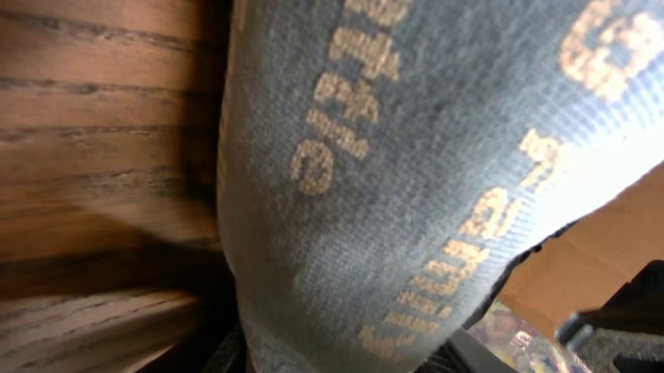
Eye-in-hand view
[request] Guess how far pixel (473, 144) is from the lens.
[A] 1.8 inches [B] 1.1 inches
[reply] [A]
[request] Give me the depth of pixel (119, 127).
[A] 0.6 inches [B] 2.0 inches [C] 1.1 inches
[reply] [B]
[request] Give an estimate of the distance between pixel (575, 45) and pixel (236, 230).
[A] 2.3 inches [B] 3.4 inches
[reply] [A]
[request] At what distance from the camera does pixel (236, 230) appear?
[A] 2.6 inches [B] 1.4 inches
[reply] [A]
[request] Say which is more distant from the camera: pixel (369, 307) or pixel (575, 45).
[A] pixel (575, 45) [B] pixel (369, 307)
[reply] [B]
[request] Find the distance between pixel (225, 155) and the camera.
[A] 2.4 inches [B] 1.5 inches
[reply] [A]
[request] I want to know how far pixel (405, 168) is from the camera.
[A] 2.0 inches [B] 1.1 inches [C] 6.3 inches [D] 3.5 inches
[reply] [A]
